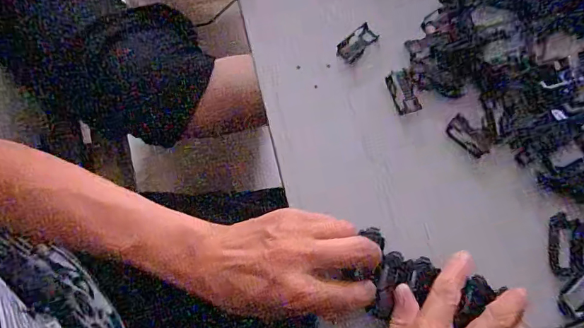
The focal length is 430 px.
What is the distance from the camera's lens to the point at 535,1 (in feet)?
1.334

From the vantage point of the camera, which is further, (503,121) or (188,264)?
(503,121)

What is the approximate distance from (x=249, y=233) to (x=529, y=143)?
25.0cm

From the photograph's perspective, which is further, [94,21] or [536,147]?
[94,21]

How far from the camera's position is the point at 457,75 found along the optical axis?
38.4cm

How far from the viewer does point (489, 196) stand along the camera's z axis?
368 millimetres

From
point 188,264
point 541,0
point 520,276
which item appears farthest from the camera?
point 541,0

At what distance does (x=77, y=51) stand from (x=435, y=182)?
0.419 m

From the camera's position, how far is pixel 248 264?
285 millimetres

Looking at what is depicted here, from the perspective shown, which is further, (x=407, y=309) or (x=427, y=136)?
(x=427, y=136)

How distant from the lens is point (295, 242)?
0.917 ft

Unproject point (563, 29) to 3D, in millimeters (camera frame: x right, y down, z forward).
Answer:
(252, -125, 402)

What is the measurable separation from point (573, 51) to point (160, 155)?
1.449 ft

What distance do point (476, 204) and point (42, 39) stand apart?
1.594 feet

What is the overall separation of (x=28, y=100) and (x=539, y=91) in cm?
53.0

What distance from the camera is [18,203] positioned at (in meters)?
0.296

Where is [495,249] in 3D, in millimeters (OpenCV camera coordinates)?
(169, 71, 359)

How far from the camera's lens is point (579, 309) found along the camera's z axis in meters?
0.336

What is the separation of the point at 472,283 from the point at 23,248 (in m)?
0.328

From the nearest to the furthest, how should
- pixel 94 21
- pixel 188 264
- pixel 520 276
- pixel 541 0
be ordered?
pixel 188 264
pixel 520 276
pixel 541 0
pixel 94 21

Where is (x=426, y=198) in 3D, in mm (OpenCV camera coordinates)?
(117, 30, 376)

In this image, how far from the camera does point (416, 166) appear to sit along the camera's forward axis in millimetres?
378

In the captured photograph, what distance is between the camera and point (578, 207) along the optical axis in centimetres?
36.2
